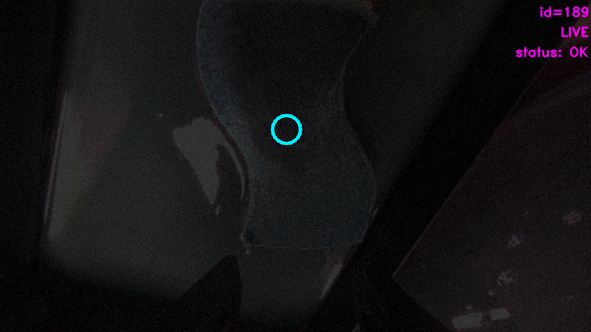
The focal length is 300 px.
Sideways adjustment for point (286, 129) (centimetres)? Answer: 0.4 left
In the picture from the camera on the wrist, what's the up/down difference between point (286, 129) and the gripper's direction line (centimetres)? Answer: 2.9 up
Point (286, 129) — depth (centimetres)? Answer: 12.9
